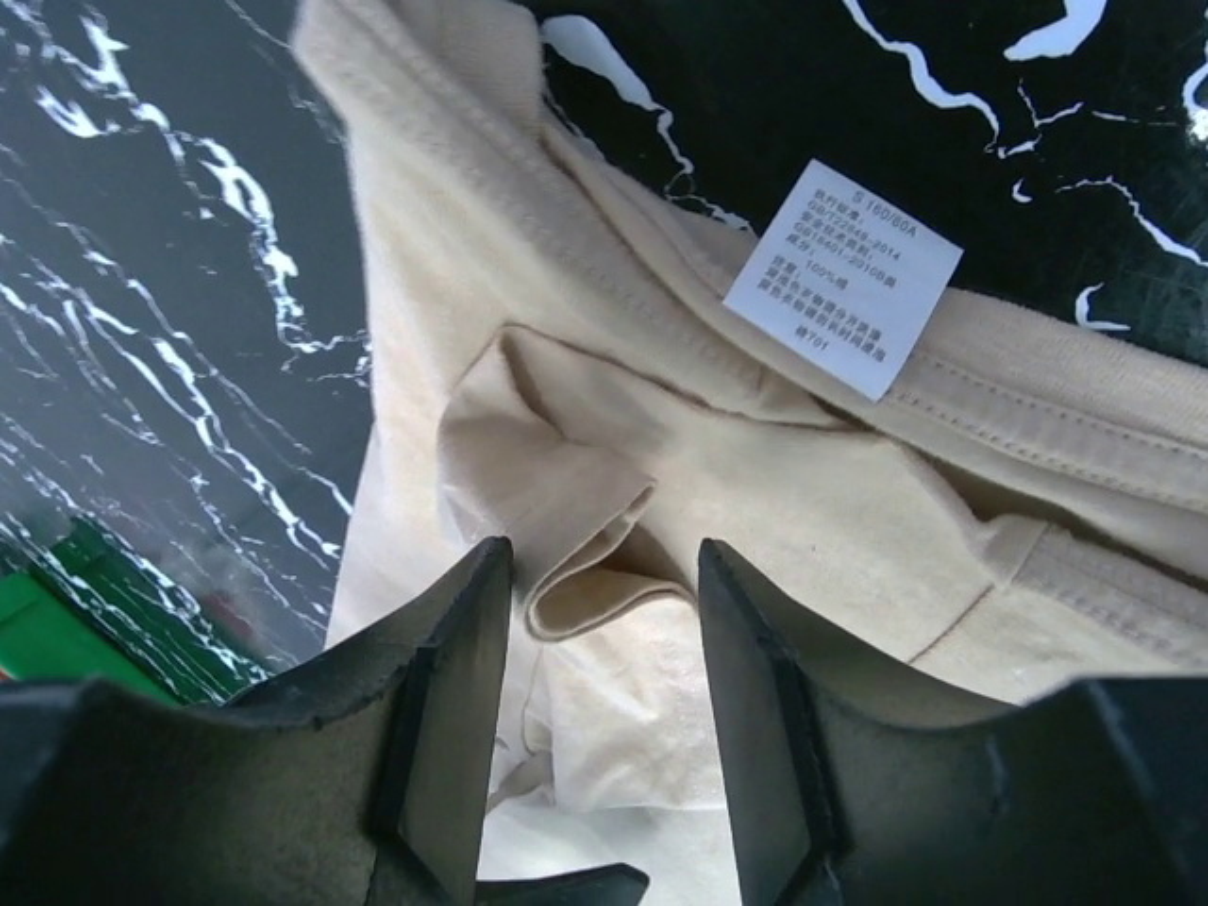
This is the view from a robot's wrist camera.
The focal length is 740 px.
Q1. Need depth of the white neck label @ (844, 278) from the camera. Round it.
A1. 5 inches.

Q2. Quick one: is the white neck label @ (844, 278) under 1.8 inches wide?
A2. Yep.

